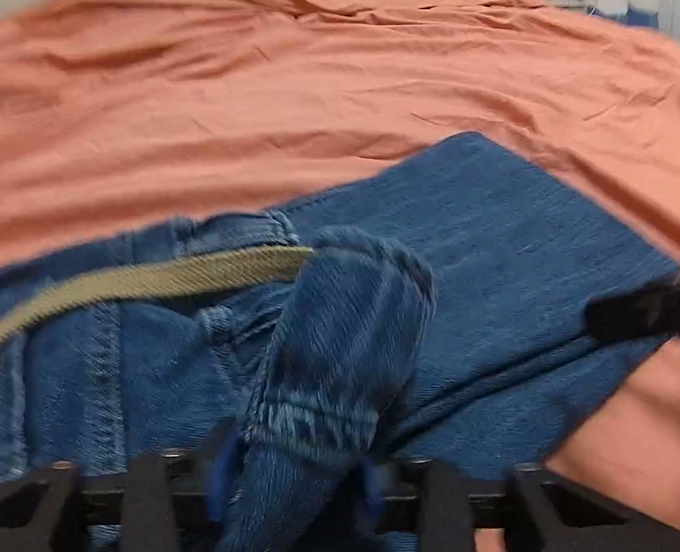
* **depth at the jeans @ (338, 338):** 13.6 centimeters
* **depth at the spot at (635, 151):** 40.5 centimeters
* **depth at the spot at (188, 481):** 9.3 centimeters
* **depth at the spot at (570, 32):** 71.0 centimeters
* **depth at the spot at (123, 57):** 78.4 centimeters
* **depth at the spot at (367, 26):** 77.9 centimeters
